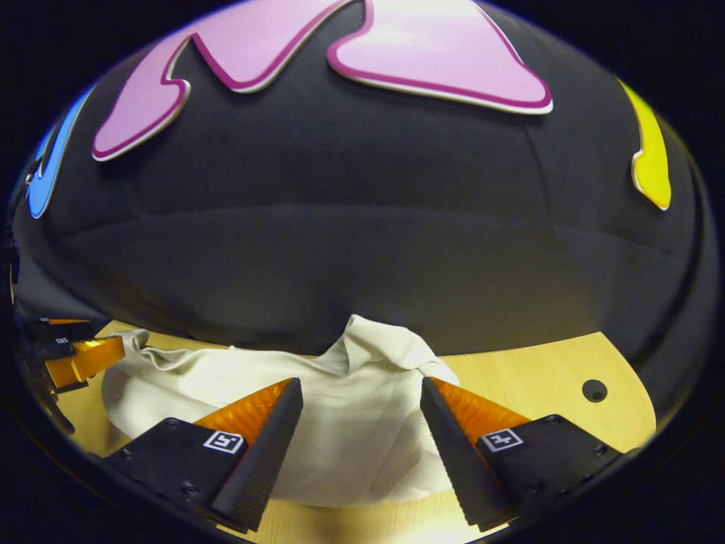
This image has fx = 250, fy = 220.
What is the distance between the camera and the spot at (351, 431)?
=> 19.4 centimeters
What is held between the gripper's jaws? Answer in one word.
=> Nothing
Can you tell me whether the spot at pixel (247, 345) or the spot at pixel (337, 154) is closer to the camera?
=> the spot at pixel (337, 154)
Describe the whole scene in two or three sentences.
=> A wide-angle view shows an open gripper with black and orange jaws over a light wooden table, where a crumpled off-white cloth lies. Behind the table is a dark backdrop with pink, blue and yellow cutout shapes on it. Part of another black and orange device is visible at the left edge.
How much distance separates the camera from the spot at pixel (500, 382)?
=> 25.7 centimeters
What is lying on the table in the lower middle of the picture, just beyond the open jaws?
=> A crumpled off-white cloth
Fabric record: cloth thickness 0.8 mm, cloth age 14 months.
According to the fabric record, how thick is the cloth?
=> 0.8 mm
